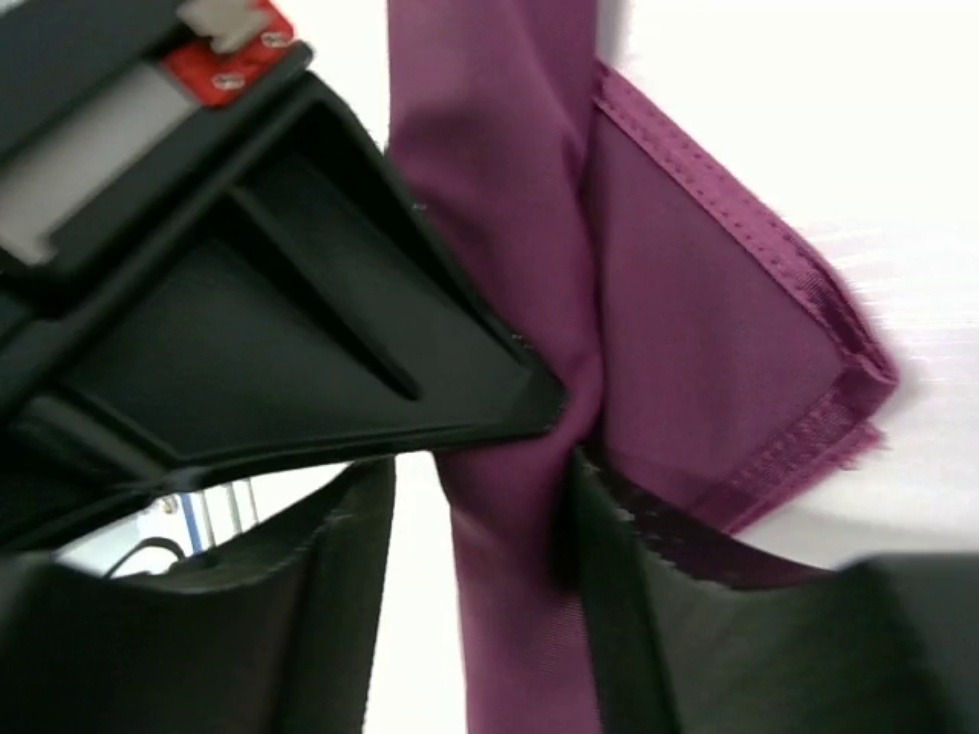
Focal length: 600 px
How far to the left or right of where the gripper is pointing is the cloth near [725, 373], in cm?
5.1 cm right, approximately.
